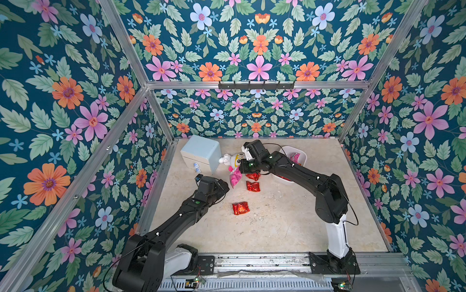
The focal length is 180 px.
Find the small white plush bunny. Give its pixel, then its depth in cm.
(225, 159), 105.7 cm
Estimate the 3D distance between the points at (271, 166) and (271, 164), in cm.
0.9
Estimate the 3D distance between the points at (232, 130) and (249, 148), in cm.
52.0
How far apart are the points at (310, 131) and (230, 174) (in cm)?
68.3
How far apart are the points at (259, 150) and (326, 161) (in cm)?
60.2
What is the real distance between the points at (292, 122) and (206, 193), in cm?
76.4
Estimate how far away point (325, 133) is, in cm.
124.2
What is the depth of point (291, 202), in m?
0.935
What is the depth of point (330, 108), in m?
1.082
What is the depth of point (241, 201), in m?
0.937
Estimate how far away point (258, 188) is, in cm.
96.0
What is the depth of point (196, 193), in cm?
67.8
